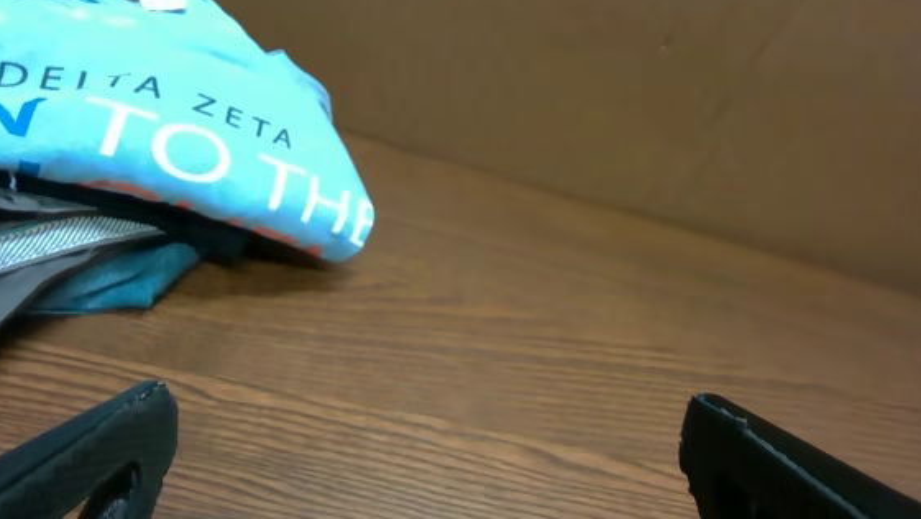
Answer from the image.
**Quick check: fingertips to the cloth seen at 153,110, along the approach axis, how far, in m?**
~0.199 metres

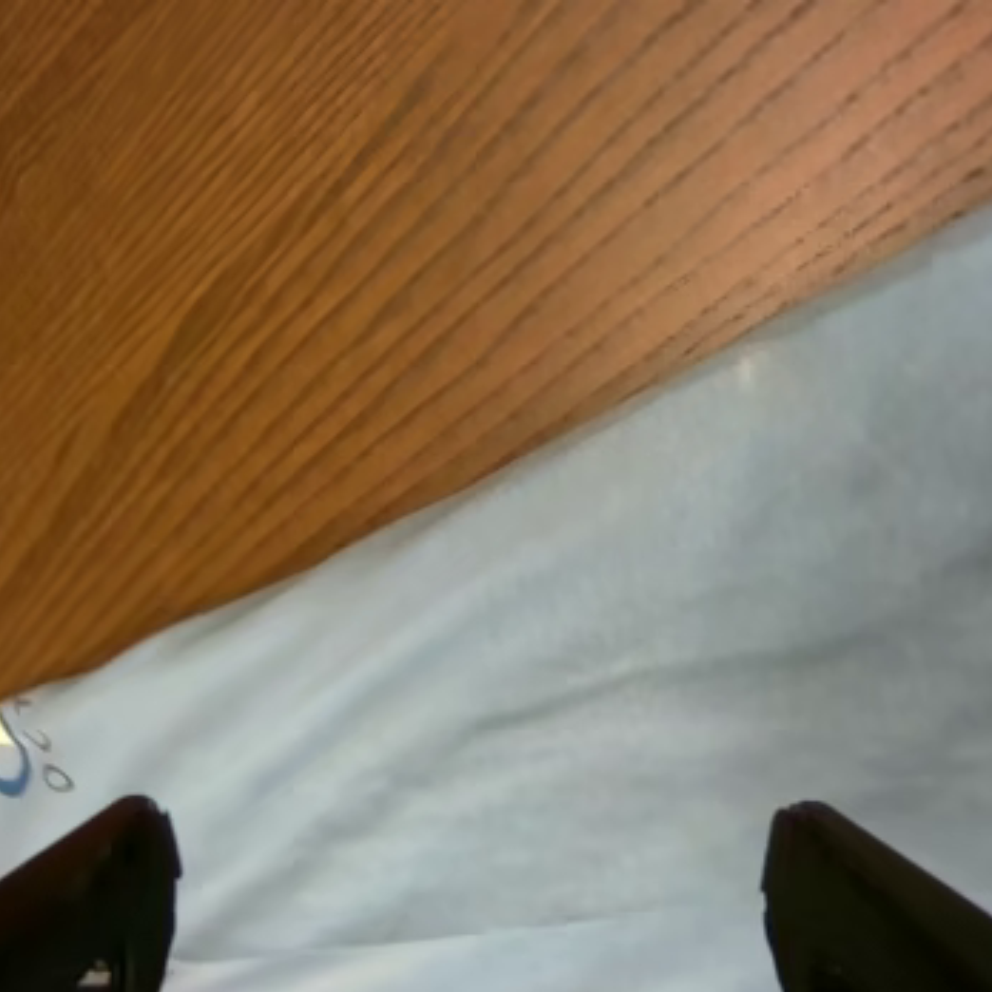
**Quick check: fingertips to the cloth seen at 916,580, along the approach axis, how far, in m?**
~0.123 metres

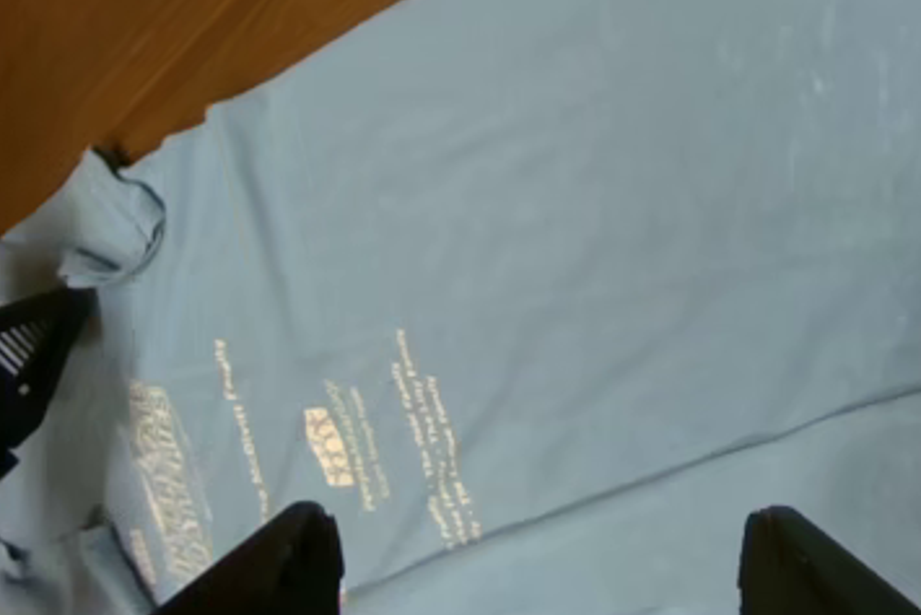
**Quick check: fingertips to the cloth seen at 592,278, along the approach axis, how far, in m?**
~0.218 metres

